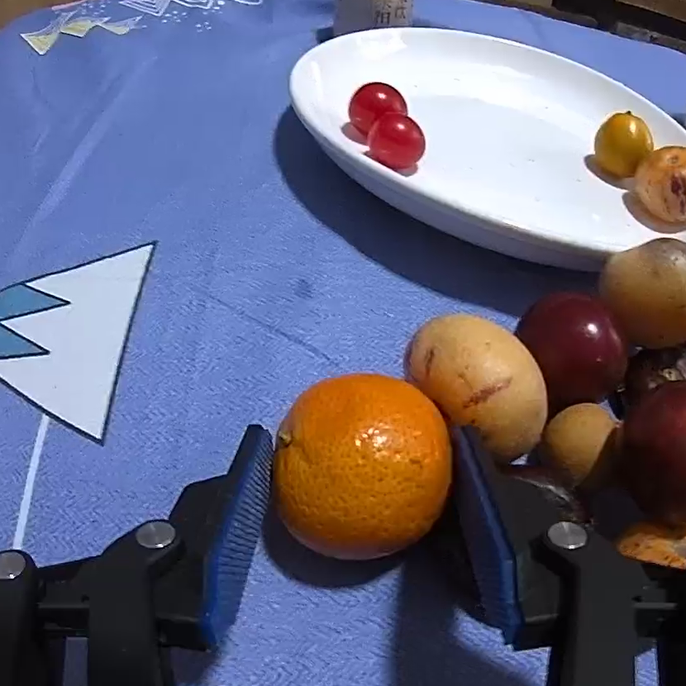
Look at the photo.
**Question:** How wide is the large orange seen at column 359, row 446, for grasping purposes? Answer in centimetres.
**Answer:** 4.0cm

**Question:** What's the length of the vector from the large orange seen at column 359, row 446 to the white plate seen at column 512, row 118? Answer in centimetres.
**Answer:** 26.8cm

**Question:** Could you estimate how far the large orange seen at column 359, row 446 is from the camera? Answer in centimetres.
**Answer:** 10.4cm

